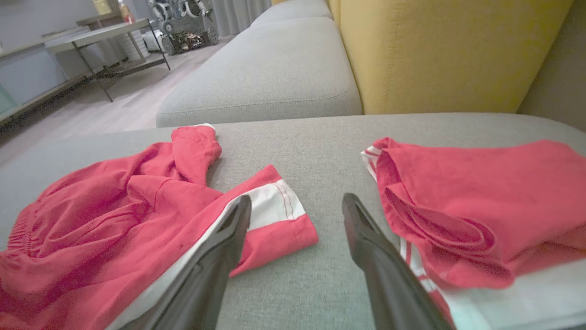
Estimate depth: the surface at [65, 280]. Measure in centimeters.
Roughly 16.8cm.
Could you figure out which of the surface at [341, 25] and the surface at [131, 249] is farther away?
The surface at [341, 25] is the farther one.
i need the depth for the surface at [306, 166]
Measure in centimeters.
Somewhere near 26.9cm.
is the surface at [138, 136] further away than 80cm from cam
no
How far does the surface at [470, 180] lie from the point of view of this shot, in centimeters?
About 17.6cm.
Using depth, how far is the surface at [341, 25] from the surface at [131, 249], in centimeters?
124.0cm or so.
What distance separates the surface at [306, 166] from the surface at [497, 127], in centimeters?
I'd say 28.0cm.
